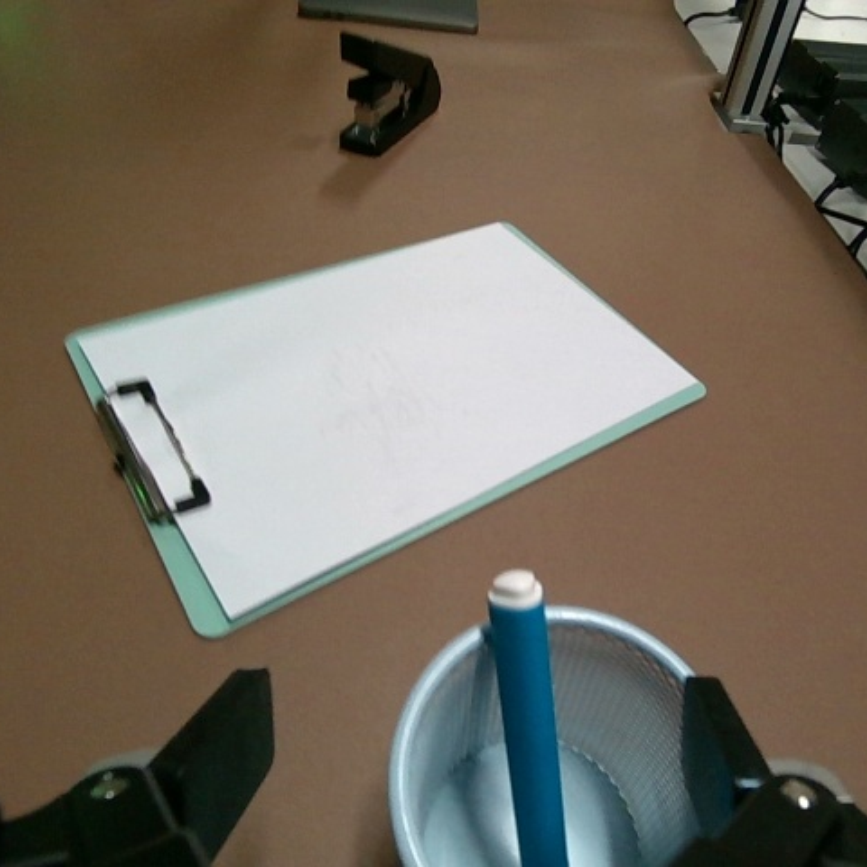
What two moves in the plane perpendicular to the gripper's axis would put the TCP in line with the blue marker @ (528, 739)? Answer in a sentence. Go 0.4 inches right and 1.0 inches down.
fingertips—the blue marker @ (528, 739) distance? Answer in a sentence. Distance is 1.4 inches.
